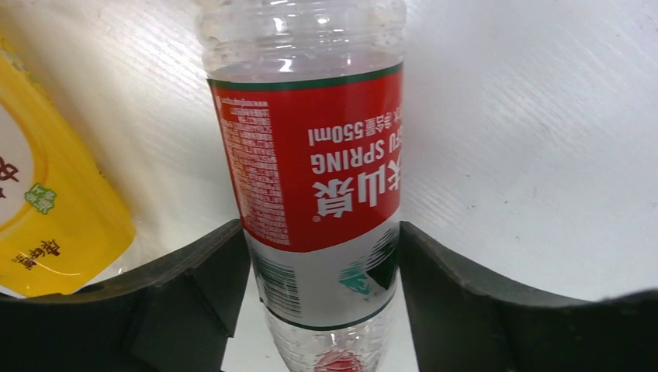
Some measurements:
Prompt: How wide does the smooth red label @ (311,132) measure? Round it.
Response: Around 6 cm across.

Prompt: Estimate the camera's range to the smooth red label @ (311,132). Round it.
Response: 9 cm or so.

